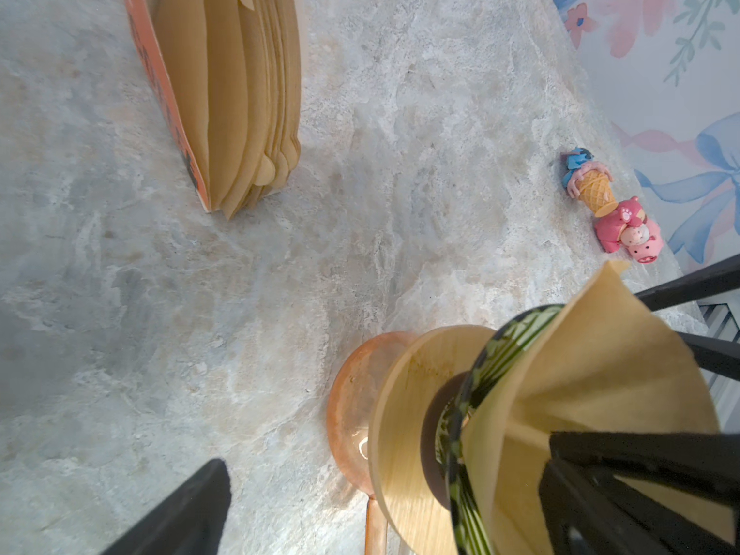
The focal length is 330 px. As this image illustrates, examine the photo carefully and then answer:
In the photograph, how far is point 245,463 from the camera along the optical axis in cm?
20.2

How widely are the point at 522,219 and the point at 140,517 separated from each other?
356 millimetres

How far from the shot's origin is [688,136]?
15.23 inches

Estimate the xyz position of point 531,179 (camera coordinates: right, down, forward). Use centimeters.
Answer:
(16.8, -9.5, 33.1)

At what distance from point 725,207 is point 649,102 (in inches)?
6.14

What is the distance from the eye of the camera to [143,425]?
0.622ft

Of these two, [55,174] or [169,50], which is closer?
[169,50]

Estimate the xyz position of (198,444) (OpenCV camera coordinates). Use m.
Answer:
(-0.101, 0.093, 0.196)

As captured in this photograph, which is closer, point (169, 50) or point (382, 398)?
point (382, 398)

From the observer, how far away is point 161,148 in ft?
0.719

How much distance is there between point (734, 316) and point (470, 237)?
446 millimetres

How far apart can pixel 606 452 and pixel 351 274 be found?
0.599 feet

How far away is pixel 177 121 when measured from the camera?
7.22 inches

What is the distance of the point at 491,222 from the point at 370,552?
0.257 m

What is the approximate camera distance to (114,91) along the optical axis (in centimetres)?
21.6

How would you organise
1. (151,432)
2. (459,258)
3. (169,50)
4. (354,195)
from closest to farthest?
(169,50), (151,432), (354,195), (459,258)

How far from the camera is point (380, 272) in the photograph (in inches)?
10.04

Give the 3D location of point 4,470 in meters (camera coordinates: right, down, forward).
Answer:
(-0.180, 0.089, 0.168)

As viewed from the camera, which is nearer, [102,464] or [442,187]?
[102,464]

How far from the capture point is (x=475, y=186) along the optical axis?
0.304 metres

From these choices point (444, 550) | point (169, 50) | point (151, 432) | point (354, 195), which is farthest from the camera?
point (354, 195)

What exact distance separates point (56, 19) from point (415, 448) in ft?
1.009

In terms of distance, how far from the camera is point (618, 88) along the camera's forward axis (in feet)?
1.397
